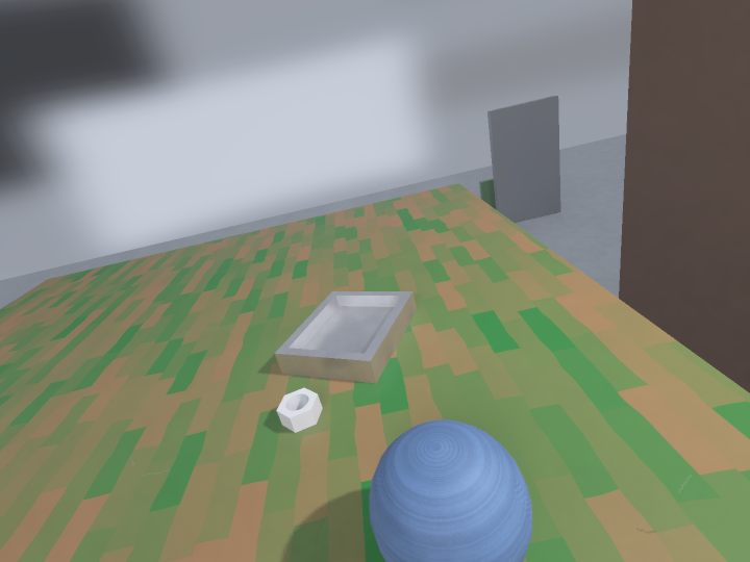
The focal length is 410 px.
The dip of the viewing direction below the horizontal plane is 25°.
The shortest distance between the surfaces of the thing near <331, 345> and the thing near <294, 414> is 0.027m.
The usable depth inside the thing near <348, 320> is 0.012m.
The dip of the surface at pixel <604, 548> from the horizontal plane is 0°.
